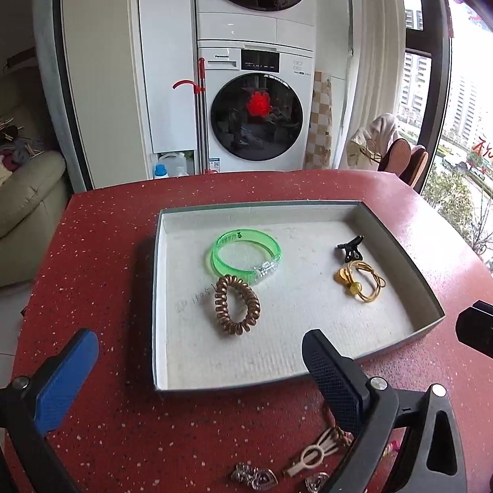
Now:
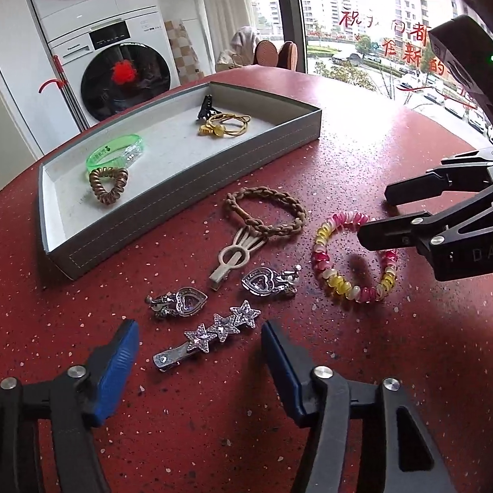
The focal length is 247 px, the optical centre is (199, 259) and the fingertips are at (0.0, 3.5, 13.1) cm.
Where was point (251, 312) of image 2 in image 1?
out of view
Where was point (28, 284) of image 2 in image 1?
[108, 362]
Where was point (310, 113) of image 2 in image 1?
[438, 320]
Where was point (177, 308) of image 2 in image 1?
[251, 480]
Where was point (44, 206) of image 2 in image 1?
[156, 299]
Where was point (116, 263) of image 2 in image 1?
[214, 409]
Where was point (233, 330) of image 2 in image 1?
out of view
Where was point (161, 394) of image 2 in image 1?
out of view
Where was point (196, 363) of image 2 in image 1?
out of view
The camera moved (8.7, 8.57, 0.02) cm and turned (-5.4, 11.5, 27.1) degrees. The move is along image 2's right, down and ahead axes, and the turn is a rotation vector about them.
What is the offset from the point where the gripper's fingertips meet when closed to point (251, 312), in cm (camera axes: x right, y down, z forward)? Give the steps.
In image 1: out of view, so can't triangulate
Depth by eye ≈ 13.0 cm
Right of the camera = (x - centre x) * depth / focal length = (251 - 199) * 13.0 / 247 = 2.7 cm
Down from the camera = (y - centre y) * depth / focal length = (312 - 259) * 13.0 / 247 = 2.8 cm
Offset = (right, down, depth) - fingertips = (2.7, 2.8, 13.0) - (0.0, 3.5, 13.1) = (2.7, -0.7, -0.1) cm
Between the fingers? maybe
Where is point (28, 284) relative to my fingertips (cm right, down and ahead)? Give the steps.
In image 1: (108, 362)
Lens distortion: too large to triangulate
Depth by eye ≈ 18.7 cm
Right of the camera ≈ -15.8 cm
Down from the camera ≈ 2.2 cm
Offset = (right, down, depth) - fingertips = (-15.8, 2.2, 18.7) - (0.0, 3.5, 13.1) = (-15.8, -1.3, 5.6) cm
Between the fingers? no
